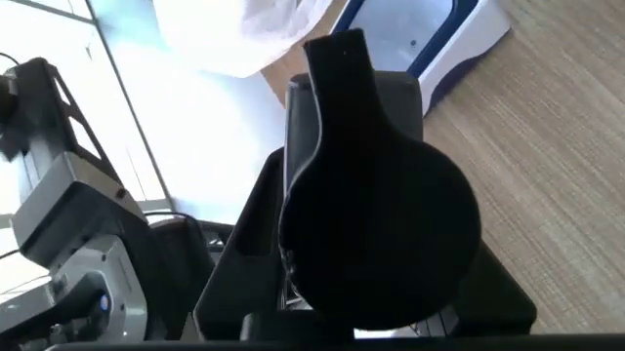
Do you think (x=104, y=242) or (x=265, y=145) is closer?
(x=104, y=242)

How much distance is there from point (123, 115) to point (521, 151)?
250.9 centimetres

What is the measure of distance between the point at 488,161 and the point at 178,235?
0.40 meters

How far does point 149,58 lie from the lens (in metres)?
2.00

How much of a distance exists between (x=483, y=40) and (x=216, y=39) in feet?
0.87

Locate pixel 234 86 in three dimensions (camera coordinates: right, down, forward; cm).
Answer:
(-37.2, -42.5, 153.3)

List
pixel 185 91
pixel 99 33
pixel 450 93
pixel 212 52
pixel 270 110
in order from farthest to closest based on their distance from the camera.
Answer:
pixel 99 33 → pixel 185 91 → pixel 270 110 → pixel 212 52 → pixel 450 93

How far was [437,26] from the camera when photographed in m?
0.21

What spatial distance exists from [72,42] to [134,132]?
1.05 metres

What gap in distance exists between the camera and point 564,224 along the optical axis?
0.20m

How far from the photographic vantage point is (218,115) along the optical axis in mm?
1612

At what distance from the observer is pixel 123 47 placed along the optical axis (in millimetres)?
2209

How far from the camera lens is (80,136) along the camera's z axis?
0.42 metres

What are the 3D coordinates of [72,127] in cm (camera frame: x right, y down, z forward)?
(-31.9, -6.3, 42.0)

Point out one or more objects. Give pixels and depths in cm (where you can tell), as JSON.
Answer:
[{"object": "scanner", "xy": [436, 39], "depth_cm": 22.2}, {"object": "black cap", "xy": [376, 229]}]

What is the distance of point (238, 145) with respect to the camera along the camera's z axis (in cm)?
152.8

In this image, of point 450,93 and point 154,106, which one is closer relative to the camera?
point 450,93

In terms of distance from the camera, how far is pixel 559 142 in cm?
20.0
